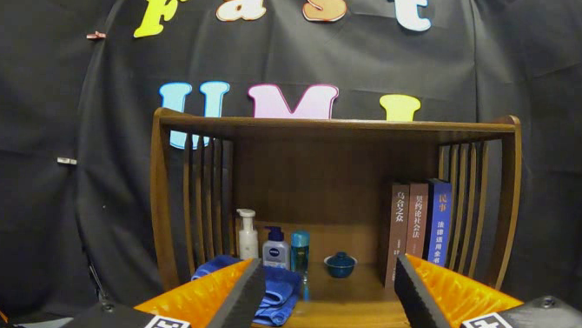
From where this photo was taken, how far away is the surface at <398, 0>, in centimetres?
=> I'd say 110 centimetres.
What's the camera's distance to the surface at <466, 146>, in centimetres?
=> I'd estimate 51 centimetres.
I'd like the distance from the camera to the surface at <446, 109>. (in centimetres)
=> I'd say 101 centimetres.
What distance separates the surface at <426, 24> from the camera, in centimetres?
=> The depth is 107 centimetres.
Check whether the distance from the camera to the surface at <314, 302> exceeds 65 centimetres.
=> No
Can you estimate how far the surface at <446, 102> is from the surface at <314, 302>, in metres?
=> Roughly 0.99 metres.
